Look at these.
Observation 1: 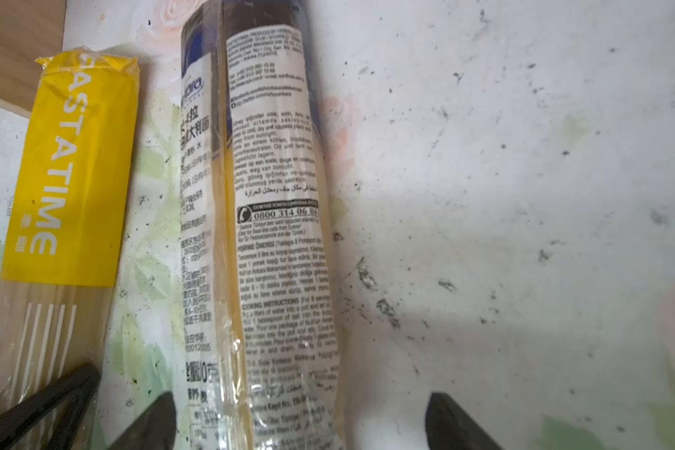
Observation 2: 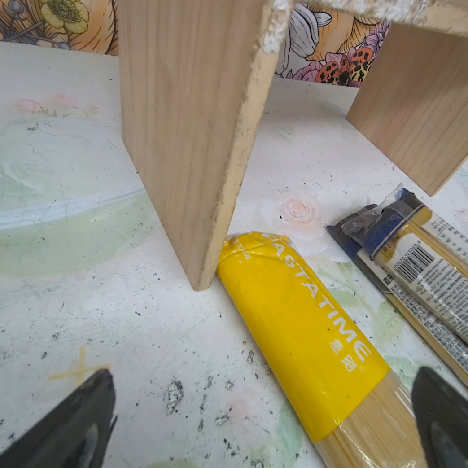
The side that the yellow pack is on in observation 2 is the right.
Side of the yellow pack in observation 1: left.
